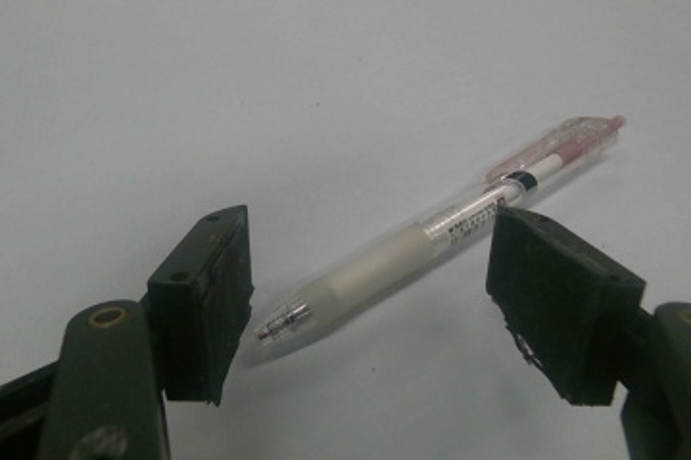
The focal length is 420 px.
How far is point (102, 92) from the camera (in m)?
0.164
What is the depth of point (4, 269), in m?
0.120
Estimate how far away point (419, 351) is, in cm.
11.0
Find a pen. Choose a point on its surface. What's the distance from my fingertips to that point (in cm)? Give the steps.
Where the fingertips would meet: at (365, 237), depth ~ 11.2 cm
Pen: at (327, 298), depth ~ 10.7 cm
Forward = object depth - fingertip depth = 10.7 - 11.2 = -0.5 cm
Right of the fingertips ~ -1.0 cm
Down from the fingertips ~ 1.5 cm
Total distance = sqrt(forward**2 + right**2 + down**2) = sqrt((-0.5)**2 + (-1.0)**2 + 1.5**2) = 1.9 cm
